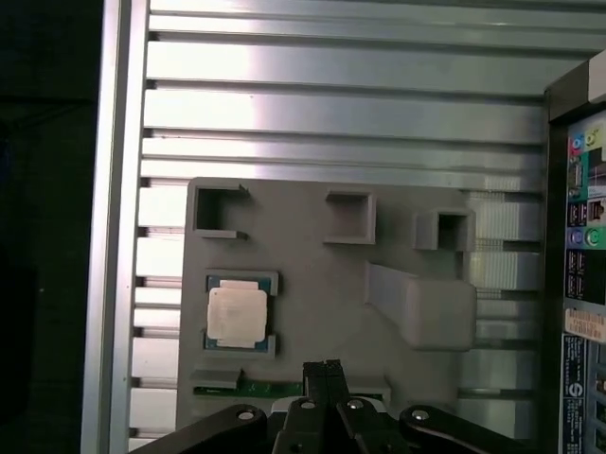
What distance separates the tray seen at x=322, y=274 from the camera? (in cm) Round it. About 29 cm
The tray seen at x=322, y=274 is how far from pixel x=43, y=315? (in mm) About 1177 mm
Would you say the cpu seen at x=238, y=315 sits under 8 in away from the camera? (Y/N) N
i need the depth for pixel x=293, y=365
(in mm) About 291 mm
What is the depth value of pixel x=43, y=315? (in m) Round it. About 1.13 m
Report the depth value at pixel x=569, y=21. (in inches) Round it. About 12 in
